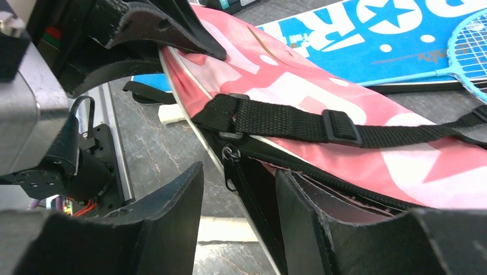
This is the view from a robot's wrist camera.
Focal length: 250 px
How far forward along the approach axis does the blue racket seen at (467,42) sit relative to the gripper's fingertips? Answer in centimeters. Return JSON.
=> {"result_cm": 23}
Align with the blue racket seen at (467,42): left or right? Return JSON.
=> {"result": "right"}
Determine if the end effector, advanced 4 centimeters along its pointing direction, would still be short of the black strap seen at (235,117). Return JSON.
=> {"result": false}
